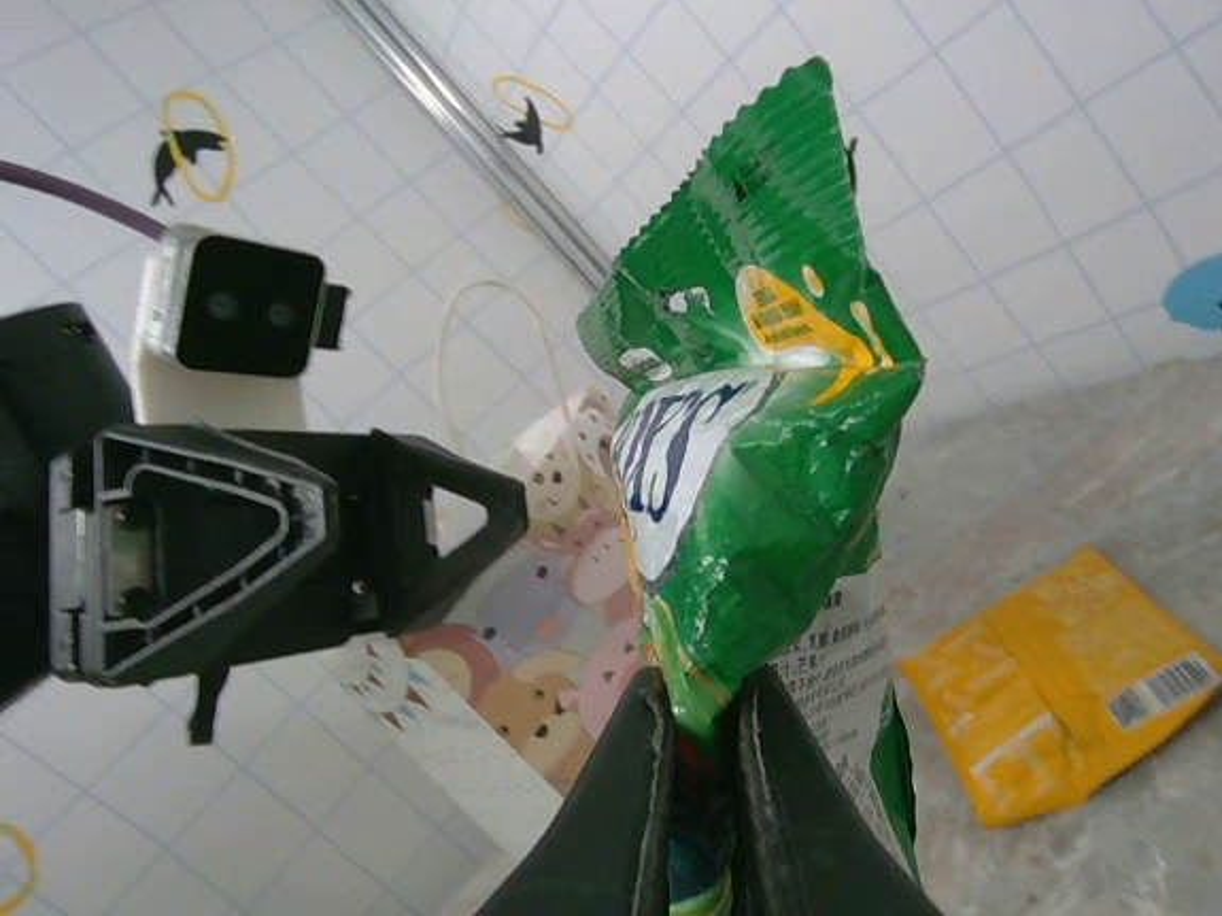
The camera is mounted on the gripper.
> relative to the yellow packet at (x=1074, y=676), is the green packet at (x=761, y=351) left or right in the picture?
left
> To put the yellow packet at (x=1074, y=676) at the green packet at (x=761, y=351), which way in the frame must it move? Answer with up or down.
up
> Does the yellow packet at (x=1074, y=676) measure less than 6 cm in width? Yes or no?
no
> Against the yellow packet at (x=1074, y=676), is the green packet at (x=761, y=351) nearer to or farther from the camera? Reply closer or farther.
closer
